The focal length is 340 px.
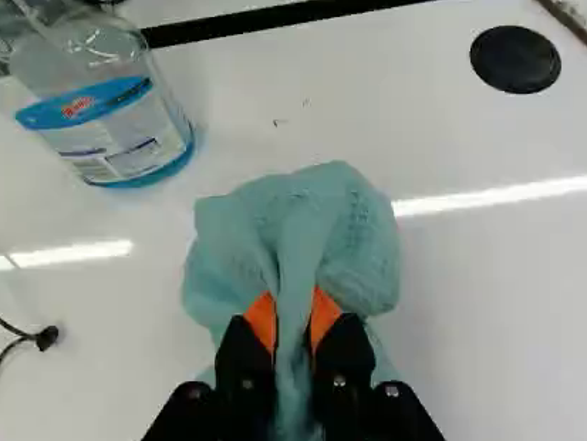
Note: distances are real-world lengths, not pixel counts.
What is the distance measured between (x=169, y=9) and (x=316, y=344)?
0.439 m

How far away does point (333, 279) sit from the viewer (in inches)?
5.85

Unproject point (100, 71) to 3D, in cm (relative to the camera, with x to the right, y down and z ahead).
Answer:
(-12.5, -9.6, 22.5)

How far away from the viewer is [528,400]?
24.6 cm

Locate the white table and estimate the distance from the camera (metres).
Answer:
(505, 418), 0.242 metres

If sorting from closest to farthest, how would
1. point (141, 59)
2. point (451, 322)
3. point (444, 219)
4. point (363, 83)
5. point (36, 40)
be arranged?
point (36, 40) → point (141, 59) → point (451, 322) → point (444, 219) → point (363, 83)

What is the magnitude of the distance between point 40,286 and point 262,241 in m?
0.264

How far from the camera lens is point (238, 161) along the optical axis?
33.7 cm

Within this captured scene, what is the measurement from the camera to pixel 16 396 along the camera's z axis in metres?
0.263

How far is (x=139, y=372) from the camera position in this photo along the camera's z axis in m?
0.266

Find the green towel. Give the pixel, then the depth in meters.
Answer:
[313, 234], 0.146 meters

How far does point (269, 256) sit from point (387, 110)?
26.4cm

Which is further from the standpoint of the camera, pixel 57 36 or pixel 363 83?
pixel 363 83

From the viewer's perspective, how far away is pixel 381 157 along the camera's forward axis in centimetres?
33.2

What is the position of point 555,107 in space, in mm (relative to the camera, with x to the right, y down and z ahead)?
(257, -111, 344)

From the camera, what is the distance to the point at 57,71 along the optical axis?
21.4 cm

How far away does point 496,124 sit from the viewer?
1.114 feet

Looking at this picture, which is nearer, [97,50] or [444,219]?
[97,50]

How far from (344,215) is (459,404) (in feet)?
0.638
